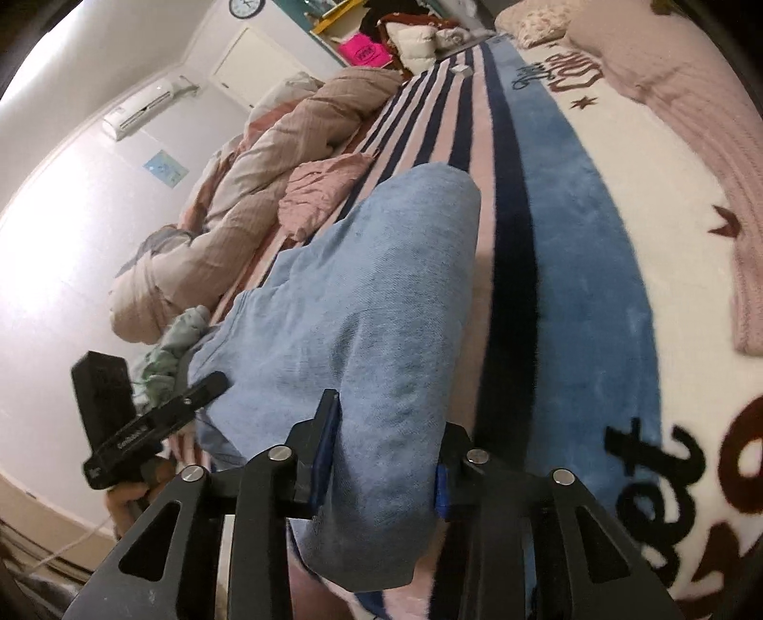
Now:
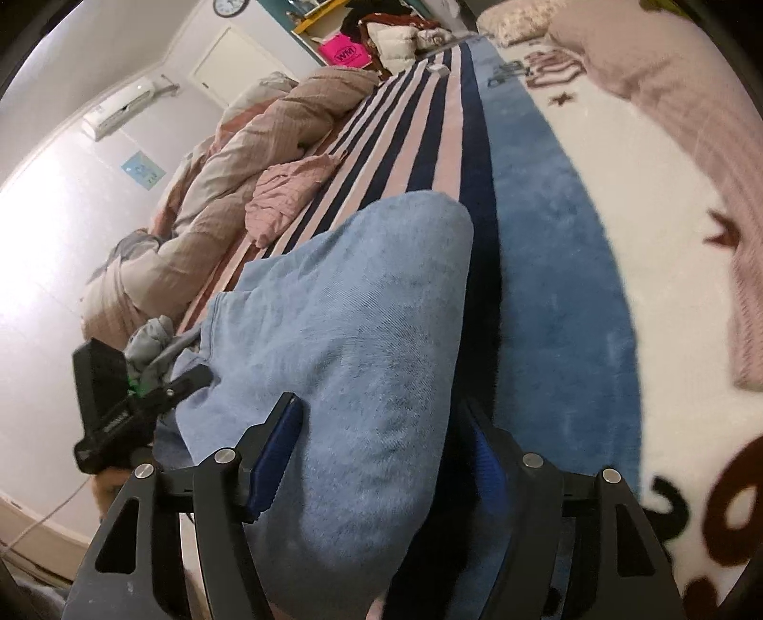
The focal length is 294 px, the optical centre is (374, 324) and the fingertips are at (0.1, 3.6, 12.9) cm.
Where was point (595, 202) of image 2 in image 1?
[616, 198]
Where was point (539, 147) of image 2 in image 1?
[565, 149]
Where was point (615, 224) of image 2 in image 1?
[633, 218]
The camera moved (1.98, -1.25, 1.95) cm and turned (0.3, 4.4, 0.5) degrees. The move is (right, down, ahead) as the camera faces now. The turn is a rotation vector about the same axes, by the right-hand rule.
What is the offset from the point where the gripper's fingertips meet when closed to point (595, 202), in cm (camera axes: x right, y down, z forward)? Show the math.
Match in image 1: (616, 198)
Lens distortion: too large to triangulate
Estimated depth ≈ 13.0 cm
Right of the camera ≈ 13.6 cm
Down from the camera ≈ -7.5 cm
Offset = (right, down, depth) − fingertips = (13.6, -7.5, 13.0) − (0.1, 3.6, 12.9) = (13.5, -11.1, 0.1) cm
Is that point where the fingertips would close? no
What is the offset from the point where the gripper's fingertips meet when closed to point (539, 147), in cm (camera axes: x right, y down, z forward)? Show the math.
Match in image 1: (565, 149)
Lens distortion: too large to triangulate
Estimated depth ≈ 18.7 cm
Right of the camera ≈ 14.0 cm
Down from the camera ≈ -15.0 cm
Offset = (right, down, depth) − fingertips = (14.0, -15.0, 18.7) − (0.1, 3.6, 12.9) = (13.9, -18.6, 5.8) cm
Is that point where the fingertips would close? no
